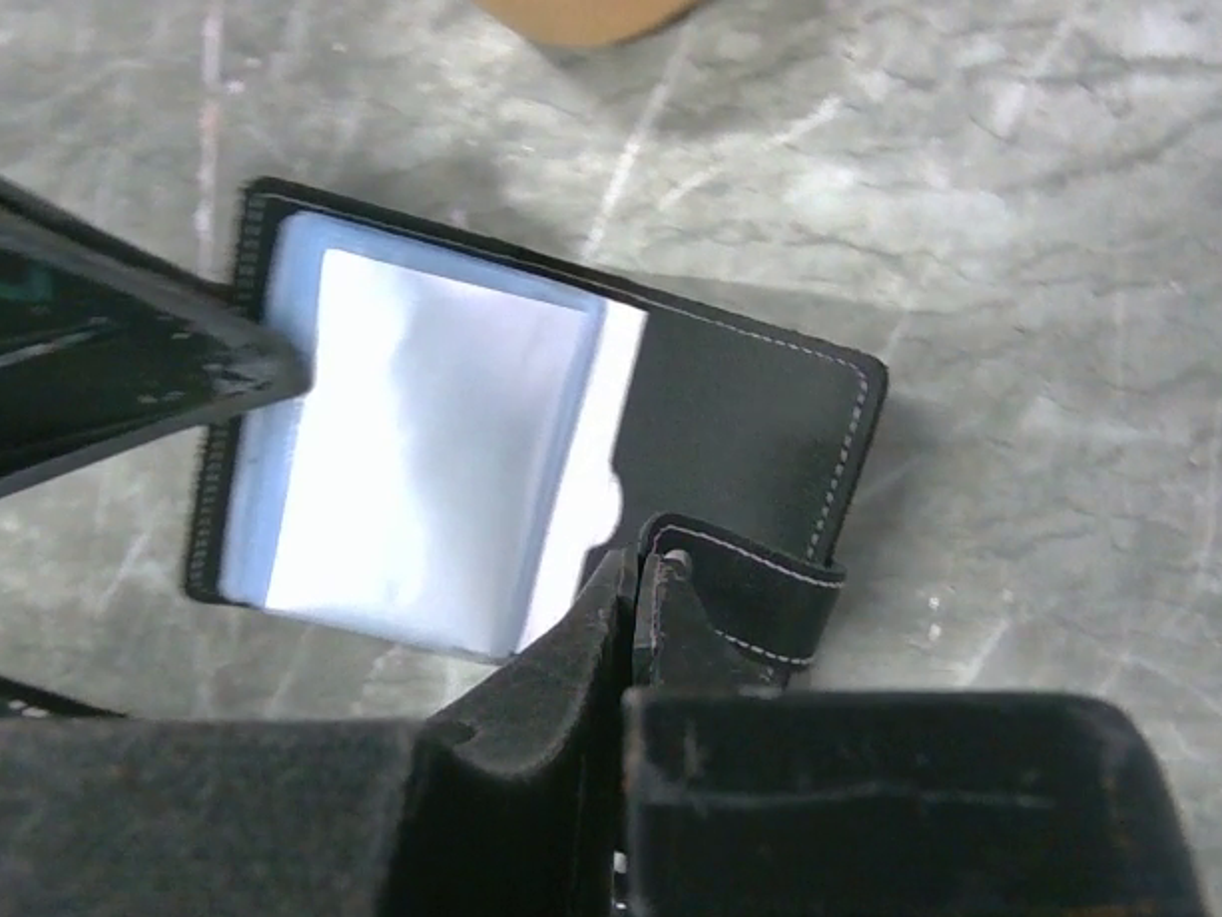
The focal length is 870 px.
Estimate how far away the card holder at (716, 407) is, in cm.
19.7
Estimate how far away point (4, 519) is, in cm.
28.6
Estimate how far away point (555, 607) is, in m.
0.217
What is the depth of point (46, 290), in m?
0.162
